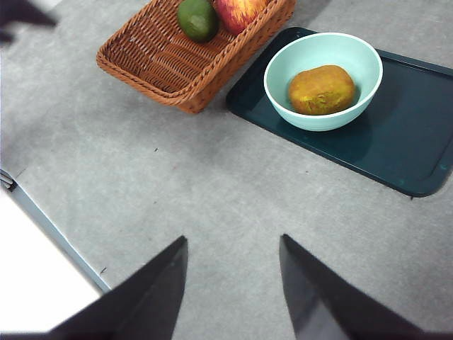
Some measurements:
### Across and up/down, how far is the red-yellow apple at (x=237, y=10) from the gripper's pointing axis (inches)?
To center the red-yellow apple at (x=237, y=10) on the tool axis, the gripper moves 0.3 in right and 4.5 in up.

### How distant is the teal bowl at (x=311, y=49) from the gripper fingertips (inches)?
I estimate 12.5 in.

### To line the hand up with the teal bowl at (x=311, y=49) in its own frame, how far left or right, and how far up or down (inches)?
In the gripper's own frame, pointing the fingers straight at the teal bowl at (x=311, y=49) calls for a shift of 3.7 in right and 2.6 in up.

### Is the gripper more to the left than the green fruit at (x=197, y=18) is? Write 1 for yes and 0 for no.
0

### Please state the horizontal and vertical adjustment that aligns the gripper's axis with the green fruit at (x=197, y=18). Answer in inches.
The alignment correction needed for the green fruit at (x=197, y=18) in the tool frame is 1.9 in left and 4.2 in up.

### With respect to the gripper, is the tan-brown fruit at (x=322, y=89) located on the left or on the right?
Right, I think.

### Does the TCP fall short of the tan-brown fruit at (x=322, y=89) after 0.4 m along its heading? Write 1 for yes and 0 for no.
0

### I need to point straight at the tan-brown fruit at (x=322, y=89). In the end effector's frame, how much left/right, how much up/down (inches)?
The gripper should go 3.8 in right and 1.1 in up.

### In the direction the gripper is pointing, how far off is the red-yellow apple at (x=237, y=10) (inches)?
14.3 in in the pointing direction.

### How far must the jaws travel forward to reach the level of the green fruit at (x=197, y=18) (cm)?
39.3 cm forward.

